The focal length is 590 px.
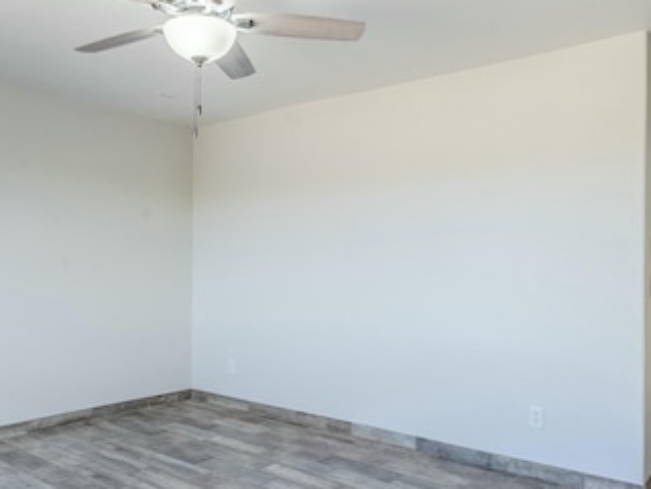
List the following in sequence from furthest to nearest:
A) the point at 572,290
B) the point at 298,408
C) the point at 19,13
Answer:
the point at 298,408 > the point at 572,290 > the point at 19,13

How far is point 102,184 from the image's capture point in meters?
4.88

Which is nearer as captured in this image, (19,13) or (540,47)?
(19,13)

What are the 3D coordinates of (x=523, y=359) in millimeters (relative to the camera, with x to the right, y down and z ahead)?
(1213, 718, 3729)

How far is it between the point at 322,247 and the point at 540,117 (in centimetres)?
183

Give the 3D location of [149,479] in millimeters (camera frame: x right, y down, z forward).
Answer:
(-1052, 1399, 3400)

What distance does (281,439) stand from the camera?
4.34 m

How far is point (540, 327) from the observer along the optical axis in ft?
12.1

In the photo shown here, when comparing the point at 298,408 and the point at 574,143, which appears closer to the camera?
the point at 574,143

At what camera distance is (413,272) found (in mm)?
4222

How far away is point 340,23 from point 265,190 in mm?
2819

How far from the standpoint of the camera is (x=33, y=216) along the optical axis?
4385 millimetres

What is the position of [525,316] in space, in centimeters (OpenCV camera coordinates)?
(122, 45, 374)

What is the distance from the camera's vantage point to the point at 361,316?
4481mm

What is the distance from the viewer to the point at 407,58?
3.77 metres

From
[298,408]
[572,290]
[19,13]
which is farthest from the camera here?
[298,408]

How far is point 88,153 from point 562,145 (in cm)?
353

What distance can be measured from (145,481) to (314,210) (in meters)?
2.39

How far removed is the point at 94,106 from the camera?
483 centimetres

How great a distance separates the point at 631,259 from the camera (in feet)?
11.1

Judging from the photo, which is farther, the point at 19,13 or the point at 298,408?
the point at 298,408

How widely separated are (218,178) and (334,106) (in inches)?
55.0

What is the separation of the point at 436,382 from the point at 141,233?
2.83m
